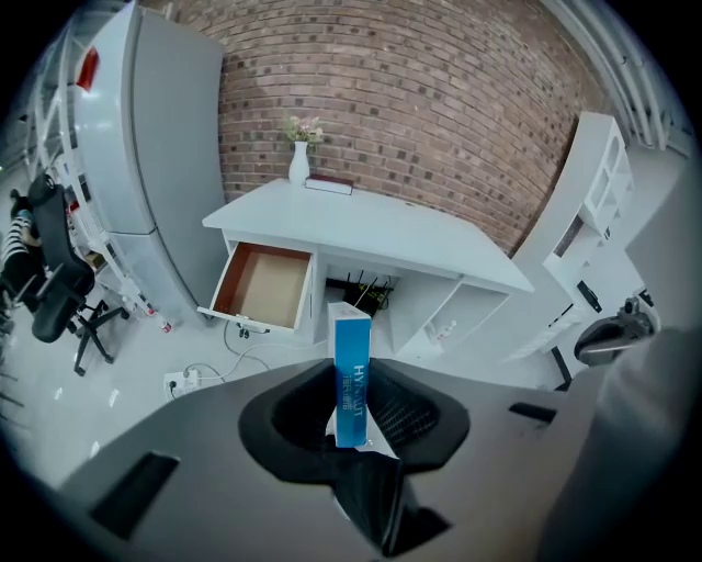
Point (460, 217) and point (491, 276): which one is nearer to the camera?
Answer: point (491, 276)
Point (216, 271) and point (244, 167): which one is nearer to the camera?
Answer: point (244, 167)
What's the spatial distance between point (294, 338) and point (491, 276)? I need it in cm. A rough figure will do. Say it as you would aloud.
Answer: one hundred five centimetres
What's the distance to point (400, 188) from the camera position? I need it in cm. A rough figure will do. Say it as you would aloud.
Answer: ninety centimetres
Is point (275, 347) less than 140 centimetres out from the lens?
Answer: yes
How far would I have to move to get from point (216, 271) to point (244, 167) in a straight line? I need it in cm. A rough figure will do. Say it as you would aloud.
Answer: seventy-one centimetres
